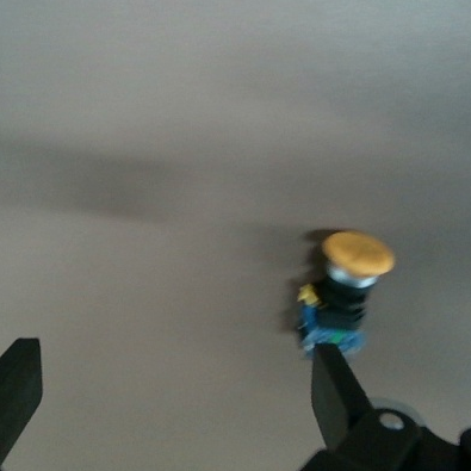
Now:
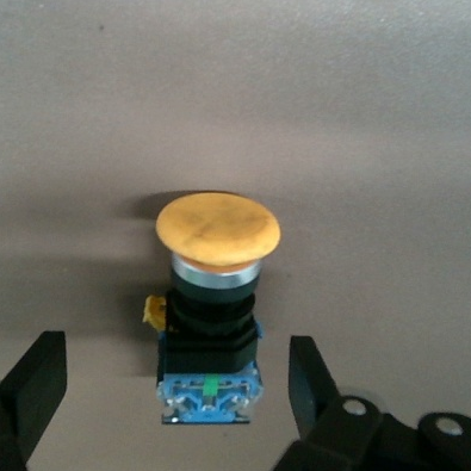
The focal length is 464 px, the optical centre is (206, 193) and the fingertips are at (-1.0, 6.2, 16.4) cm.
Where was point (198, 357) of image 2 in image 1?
[332, 322]
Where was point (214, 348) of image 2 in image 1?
[341, 318]
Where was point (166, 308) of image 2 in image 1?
[317, 291]
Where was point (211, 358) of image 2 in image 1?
[339, 323]
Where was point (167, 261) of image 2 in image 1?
[324, 266]
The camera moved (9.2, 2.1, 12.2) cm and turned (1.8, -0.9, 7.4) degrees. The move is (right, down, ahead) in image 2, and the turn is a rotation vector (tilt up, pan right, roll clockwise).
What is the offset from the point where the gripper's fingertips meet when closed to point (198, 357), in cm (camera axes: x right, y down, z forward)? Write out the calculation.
Match in image 1: (332, 322)
Lens distortion: small
With the camera's turn undone = (332, 322) rotated by (-1.8, 0.9, -7.4) degrees = (358, 320)
Disparity in x = 358 - 198 = 160 px
Pixels from centre = 358 - 206 = 152 px
Depth = (focal length × move right - pixels from centre × move ahead) / disparity = (464 × 9.2 - 152 × 12.2) / 160 = (4268.8 - 1854.4) / 160 = 2414.4 / 160 = 15.1 cm
Right of the camera = (x - centre x) × depth / focal length = (198 - 206) × 15.1 / 464 = -0.3 cm
Down from the camera = (y - centre y) × depth / focal length = (357 - 193) × 15.1 / 464 = 5.3 cm
From the fingertips = (right, down, depth) - fingertips = (-0.3, 5.3, 15.1) - (-1.0, 6.2, 16.4) = (0.7, -0.9, -1.3) cm
Between the fingers? yes
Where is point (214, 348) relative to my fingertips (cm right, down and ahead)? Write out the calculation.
Match in image 1: (341, 318)
Lens distortion: small
With the camera's turn undone = (341, 318) rotated by (-1.8, 0.9, -7.4) degrees = (366, 315)
Disparity in x = 366 - 214 = 152 px
Pixels from centre = 366 - 206 = 160 px
Depth = (focal length × move right - pixels from centre × move ahead) / disparity = (464 × 9.2 - 160 × 12.2) / 152 = (4268.8 - 1952) / 152 = 2316.8 / 152 = 15.2 cm
Right of the camera = (x - centre x) × depth / focal length = (214 - 206) × 15.2 / 464 = 0.3 cm
Down from the camera = (y - centre y) × depth / focal length = (348 - 193) × 15.2 / 464 = 5.1 cm
From the fingertips = (right, down, depth) - fingertips = (0.3, 5.1, 15.2) - (-1.0, 6.2, 16.4) = (1.3, -1.1, -1.2) cm
Between the fingers? maybe
